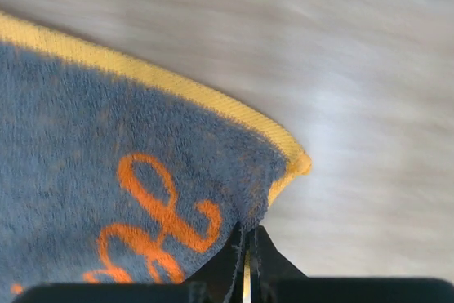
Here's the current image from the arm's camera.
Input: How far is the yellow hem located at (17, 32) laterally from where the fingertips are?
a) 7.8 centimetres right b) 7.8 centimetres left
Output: b
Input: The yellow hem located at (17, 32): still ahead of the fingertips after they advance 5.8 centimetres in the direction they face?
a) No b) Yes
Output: a
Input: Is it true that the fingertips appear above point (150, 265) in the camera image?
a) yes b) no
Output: a
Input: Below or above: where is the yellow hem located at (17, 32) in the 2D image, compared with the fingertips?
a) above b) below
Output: a
